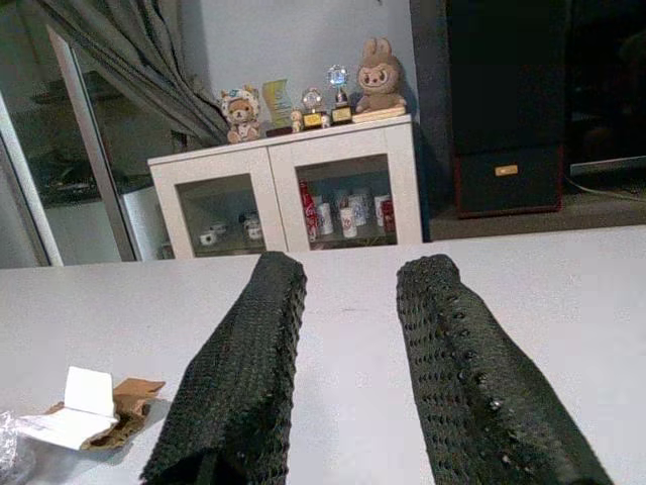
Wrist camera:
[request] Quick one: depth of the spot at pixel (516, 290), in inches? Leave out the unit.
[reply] 16.9
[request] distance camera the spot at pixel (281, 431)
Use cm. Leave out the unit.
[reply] 6.5
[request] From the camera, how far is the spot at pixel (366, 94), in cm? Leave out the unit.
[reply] 122.4
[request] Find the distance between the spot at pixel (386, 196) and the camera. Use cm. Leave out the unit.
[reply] 109.3
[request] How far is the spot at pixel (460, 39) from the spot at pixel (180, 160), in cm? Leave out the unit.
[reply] 77.0
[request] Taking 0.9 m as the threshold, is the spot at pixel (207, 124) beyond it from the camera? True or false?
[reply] True
